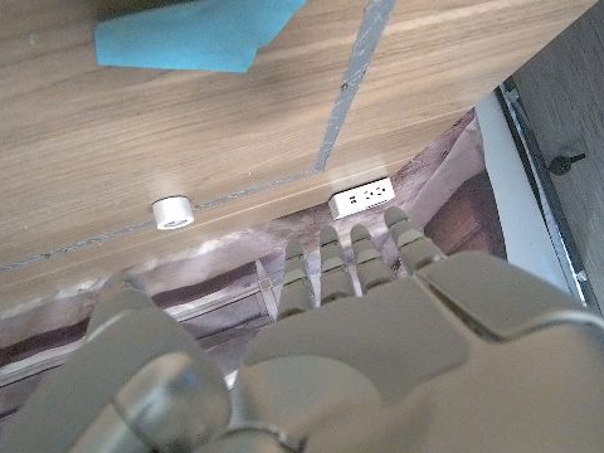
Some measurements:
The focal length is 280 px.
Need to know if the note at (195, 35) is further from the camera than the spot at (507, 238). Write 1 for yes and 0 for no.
0
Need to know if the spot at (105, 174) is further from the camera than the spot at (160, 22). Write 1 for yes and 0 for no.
1
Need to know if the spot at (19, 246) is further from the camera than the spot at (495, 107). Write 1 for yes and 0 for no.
0
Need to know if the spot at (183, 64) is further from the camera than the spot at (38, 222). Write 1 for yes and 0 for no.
0
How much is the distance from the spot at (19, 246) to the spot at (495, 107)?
about 1933mm
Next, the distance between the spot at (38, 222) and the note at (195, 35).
about 256mm
